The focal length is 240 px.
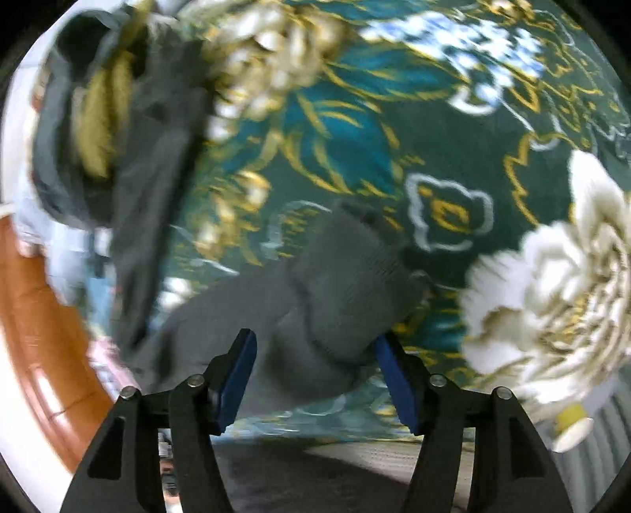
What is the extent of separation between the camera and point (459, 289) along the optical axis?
0.14m

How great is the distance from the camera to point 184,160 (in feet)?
0.66

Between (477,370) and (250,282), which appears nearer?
(477,370)

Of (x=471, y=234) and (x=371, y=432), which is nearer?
(x=471, y=234)

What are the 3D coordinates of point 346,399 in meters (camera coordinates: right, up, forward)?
(0.031, -0.122, 0.205)

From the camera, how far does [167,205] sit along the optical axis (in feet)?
0.77

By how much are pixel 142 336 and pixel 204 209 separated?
299 millimetres

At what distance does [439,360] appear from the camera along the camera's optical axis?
15.5 cm

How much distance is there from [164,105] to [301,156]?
15.2 centimetres

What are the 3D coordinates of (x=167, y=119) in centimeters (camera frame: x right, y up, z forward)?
(-14.6, 15.1, 17.5)

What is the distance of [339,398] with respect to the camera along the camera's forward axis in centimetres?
20.7

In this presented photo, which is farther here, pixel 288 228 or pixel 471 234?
pixel 288 228

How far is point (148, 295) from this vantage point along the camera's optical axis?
30.5 centimetres

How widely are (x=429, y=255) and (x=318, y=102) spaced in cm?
13.2

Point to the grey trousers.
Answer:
(339, 284)

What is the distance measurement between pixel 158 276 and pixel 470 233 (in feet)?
1.17

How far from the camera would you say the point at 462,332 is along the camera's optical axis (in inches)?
5.59

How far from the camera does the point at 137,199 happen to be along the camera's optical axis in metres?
0.25
